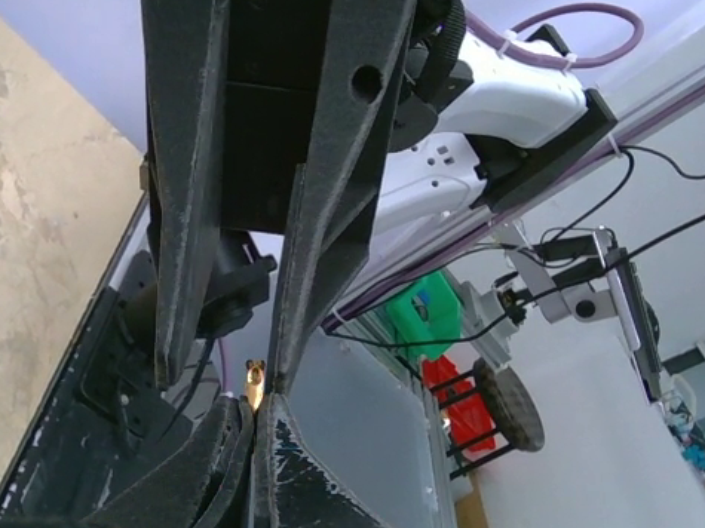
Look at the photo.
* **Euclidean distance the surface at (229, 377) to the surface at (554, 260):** 43.9 centimetres.
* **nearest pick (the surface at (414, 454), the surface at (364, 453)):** The surface at (364, 453).
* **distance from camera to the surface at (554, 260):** 82.7 centimetres.
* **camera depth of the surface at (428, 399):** 104.7 centimetres.
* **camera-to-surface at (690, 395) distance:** 275.3 centimetres.
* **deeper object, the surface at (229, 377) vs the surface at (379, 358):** The surface at (379, 358).
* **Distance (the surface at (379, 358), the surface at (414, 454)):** 15.2 centimetres.
